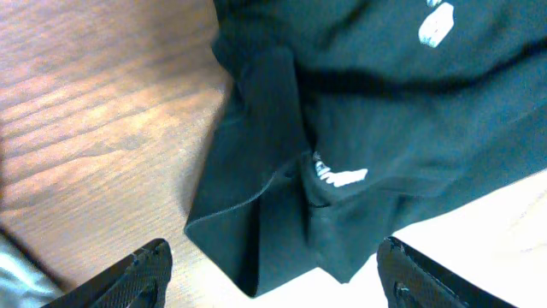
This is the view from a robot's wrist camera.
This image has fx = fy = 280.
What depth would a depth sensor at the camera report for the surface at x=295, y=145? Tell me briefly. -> Roughly 16.7 centimetres.
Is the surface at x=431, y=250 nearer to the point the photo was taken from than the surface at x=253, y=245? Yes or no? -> No
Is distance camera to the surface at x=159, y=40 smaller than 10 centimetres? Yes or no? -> No
